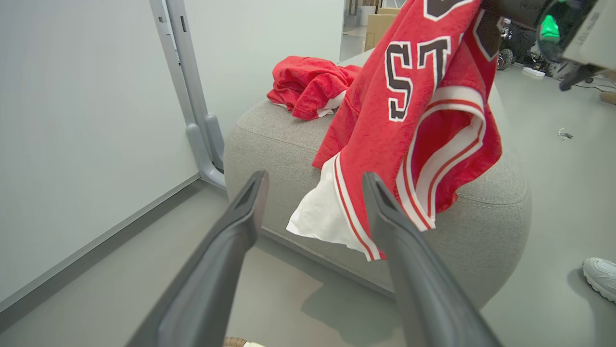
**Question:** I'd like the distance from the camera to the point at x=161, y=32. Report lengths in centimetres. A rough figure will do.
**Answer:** The camera sees the point at x=161, y=32 at a depth of 52 centimetres.

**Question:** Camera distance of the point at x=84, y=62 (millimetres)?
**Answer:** The camera is separated from the point at x=84, y=62 by 416 millimetres.

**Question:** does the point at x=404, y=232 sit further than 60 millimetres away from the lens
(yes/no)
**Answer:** yes

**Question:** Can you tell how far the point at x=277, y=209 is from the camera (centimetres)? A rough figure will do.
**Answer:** The camera sees the point at x=277, y=209 at a depth of 45 centimetres.

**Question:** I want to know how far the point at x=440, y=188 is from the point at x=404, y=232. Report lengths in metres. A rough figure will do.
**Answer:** The distance separating the point at x=440, y=188 and the point at x=404, y=232 is roughly 0.19 metres.

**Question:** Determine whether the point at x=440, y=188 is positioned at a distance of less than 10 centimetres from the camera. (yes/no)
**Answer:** no

